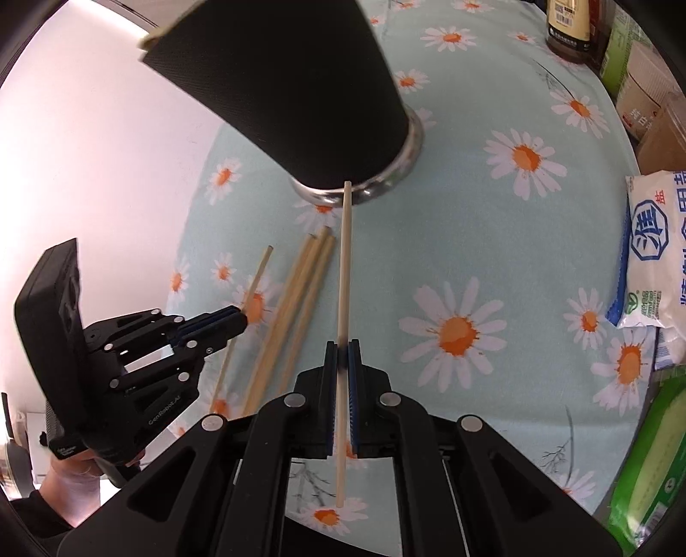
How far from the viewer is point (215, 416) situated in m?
0.068

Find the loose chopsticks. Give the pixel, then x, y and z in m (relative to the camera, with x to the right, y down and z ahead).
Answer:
(294, 299), at (-0.033, 0.011, 0.192)

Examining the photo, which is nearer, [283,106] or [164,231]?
[283,106]

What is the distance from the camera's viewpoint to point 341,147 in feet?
0.453

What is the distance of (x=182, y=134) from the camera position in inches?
43.76

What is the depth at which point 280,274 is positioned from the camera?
0.667 ft

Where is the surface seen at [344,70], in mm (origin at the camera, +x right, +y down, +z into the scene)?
(2, -100, 93)

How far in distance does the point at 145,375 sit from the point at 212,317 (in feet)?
0.225

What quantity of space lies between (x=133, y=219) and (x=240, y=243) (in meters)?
1.266

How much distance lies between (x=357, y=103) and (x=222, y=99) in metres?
0.068

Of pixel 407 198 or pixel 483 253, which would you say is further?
pixel 407 198

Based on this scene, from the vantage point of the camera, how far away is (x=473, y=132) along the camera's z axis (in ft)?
0.505

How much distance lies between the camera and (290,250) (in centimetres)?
20.3

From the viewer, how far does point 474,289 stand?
0.468 ft

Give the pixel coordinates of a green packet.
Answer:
[652, 450]

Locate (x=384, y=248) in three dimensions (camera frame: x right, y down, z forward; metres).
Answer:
(0.029, -0.024, 0.171)

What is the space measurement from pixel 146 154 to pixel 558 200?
1.554 metres

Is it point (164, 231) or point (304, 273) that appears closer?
point (304, 273)

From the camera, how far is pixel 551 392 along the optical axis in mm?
110
